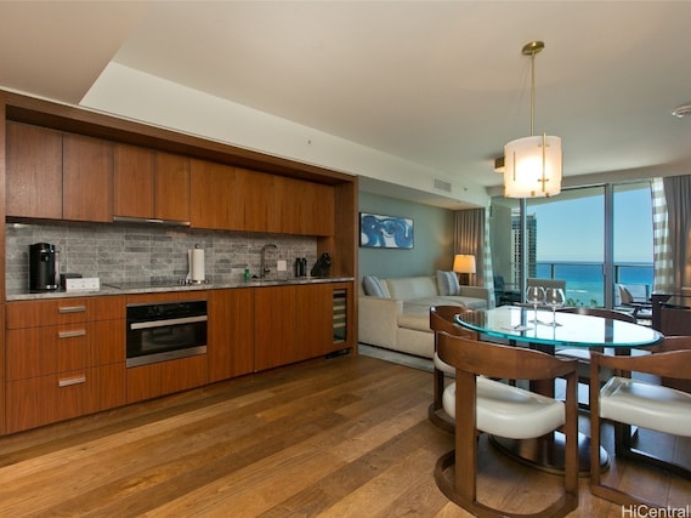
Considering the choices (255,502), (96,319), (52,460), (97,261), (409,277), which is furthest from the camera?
(409,277)

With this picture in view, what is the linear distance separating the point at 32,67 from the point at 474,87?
308 centimetres

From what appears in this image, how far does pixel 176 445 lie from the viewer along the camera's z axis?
2340 mm

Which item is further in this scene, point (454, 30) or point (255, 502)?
point (454, 30)

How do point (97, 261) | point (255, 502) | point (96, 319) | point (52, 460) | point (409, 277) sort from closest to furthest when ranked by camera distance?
point (255, 502) < point (52, 460) < point (96, 319) < point (97, 261) < point (409, 277)

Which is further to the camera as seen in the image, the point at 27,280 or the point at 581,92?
the point at 581,92

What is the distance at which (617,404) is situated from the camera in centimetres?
191

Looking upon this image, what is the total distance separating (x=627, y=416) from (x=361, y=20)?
8.46 ft

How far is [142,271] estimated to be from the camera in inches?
134

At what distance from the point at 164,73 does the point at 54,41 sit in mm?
1060

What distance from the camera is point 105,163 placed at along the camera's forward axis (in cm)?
292

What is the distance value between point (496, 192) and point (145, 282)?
6.82 metres

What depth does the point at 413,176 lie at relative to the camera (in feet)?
18.7

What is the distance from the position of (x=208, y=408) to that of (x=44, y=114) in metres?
2.44

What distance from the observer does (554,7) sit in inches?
83.7

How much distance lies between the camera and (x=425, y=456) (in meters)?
2.27

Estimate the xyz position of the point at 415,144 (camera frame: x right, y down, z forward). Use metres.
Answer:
(0.90, -1.47, 4.79)

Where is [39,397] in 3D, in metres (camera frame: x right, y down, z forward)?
(-2.02, 0.91, 2.37)

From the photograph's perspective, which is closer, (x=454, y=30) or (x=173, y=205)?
(x=454, y=30)

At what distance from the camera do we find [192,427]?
2.60 m

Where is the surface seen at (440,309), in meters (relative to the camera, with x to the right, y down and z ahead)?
(0.78, 0.42, 3.10)

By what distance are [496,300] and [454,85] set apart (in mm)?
5705

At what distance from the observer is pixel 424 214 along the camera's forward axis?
7431 millimetres
